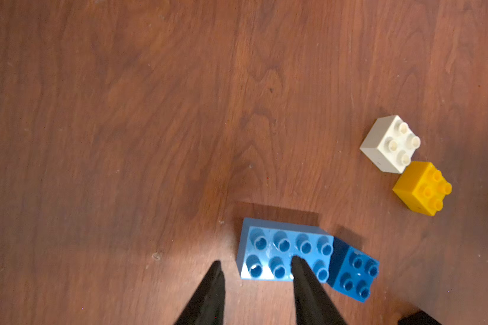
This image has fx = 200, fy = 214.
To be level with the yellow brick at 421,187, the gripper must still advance 7 cm.
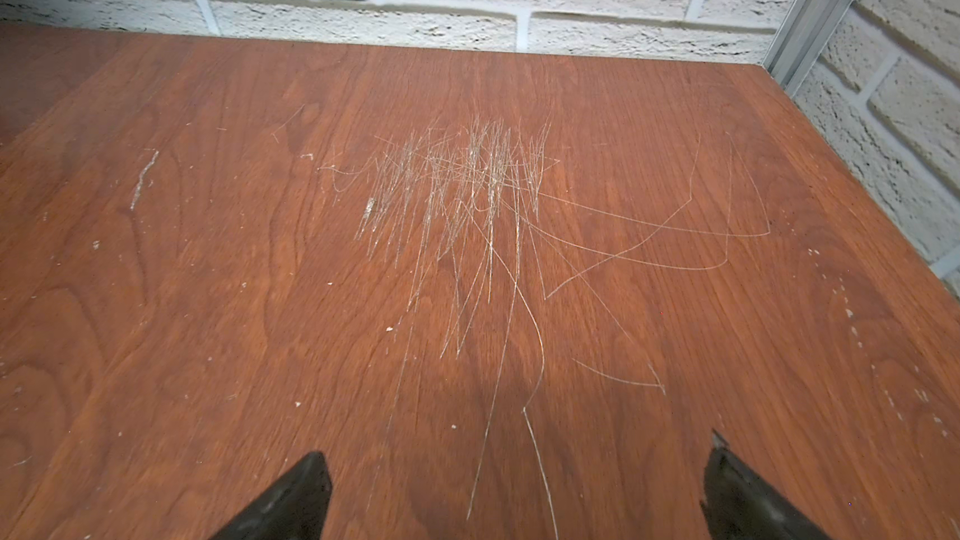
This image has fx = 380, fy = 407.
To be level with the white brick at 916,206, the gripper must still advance 23 cm.
